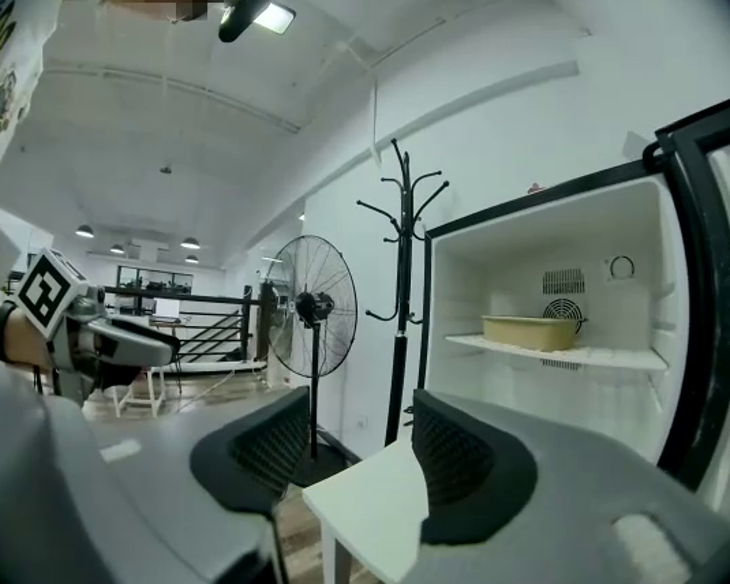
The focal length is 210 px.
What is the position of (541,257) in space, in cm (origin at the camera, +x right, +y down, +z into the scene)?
(38.0, -7.4, 36.7)

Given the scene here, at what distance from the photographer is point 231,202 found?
3796 mm

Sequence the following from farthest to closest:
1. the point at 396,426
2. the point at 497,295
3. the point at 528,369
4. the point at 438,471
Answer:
1. the point at 396,426
2. the point at 497,295
3. the point at 528,369
4. the point at 438,471

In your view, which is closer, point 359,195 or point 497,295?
point 497,295

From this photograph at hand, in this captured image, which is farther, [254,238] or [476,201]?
[254,238]

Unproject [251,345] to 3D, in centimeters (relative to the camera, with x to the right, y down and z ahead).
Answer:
(-167.0, 80.4, 276.5)

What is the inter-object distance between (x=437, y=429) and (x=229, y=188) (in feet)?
15.891

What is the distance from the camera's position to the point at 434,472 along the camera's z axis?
7.3 centimetres

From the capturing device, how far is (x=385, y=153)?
1194 millimetres

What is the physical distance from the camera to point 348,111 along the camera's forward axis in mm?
1481

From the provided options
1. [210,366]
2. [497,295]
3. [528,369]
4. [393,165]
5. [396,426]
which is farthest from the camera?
[210,366]

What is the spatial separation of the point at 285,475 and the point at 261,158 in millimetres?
3958

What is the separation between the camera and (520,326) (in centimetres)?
28.6

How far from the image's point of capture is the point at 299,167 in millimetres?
2044

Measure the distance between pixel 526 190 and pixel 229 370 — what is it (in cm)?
332.6

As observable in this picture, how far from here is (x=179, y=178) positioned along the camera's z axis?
108.46 inches

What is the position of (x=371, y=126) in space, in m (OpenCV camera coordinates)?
(0.057, -1.178, 1.232)

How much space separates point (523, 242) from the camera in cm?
32.5

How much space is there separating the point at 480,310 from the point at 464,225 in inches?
8.98

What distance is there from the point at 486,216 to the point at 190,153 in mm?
4191

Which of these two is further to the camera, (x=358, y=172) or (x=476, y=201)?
(x=358, y=172)

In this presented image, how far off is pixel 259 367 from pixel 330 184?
2.511 metres

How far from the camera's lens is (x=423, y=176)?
2.667ft
